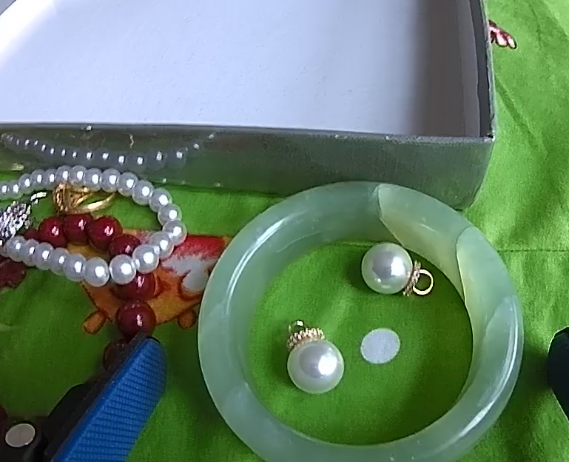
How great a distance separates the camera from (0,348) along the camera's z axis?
0.130 meters

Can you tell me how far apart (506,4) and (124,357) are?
0.229 meters

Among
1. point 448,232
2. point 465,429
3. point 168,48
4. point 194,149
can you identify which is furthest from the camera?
point 168,48

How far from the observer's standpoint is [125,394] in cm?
9.5

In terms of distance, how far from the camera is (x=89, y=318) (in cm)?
13.1

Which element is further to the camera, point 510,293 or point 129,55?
point 129,55

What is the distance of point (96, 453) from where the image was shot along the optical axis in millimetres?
79

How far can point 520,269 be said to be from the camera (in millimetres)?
118

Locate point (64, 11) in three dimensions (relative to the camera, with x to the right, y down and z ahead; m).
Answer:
(-0.150, -0.138, 0.249)

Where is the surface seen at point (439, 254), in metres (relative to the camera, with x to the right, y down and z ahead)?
(0.040, 0.006, 0.113)

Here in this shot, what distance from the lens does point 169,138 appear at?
13.3 centimetres

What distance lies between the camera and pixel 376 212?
11.7 centimetres

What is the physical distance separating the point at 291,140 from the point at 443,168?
0.140ft

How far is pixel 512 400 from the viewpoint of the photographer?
10.0 cm

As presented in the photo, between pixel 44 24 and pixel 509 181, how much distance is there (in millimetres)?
280

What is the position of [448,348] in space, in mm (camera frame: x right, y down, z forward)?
(42, 31, 111)

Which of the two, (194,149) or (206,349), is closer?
(206,349)

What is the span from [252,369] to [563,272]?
0.301 feet

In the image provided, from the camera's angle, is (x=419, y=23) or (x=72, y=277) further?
(x=419, y=23)

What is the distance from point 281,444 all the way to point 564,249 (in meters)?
0.097

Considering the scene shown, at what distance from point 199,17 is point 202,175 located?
0.113 m

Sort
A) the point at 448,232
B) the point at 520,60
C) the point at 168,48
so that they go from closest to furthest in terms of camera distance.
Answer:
the point at 448,232
the point at 520,60
the point at 168,48

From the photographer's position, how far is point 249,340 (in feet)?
0.396
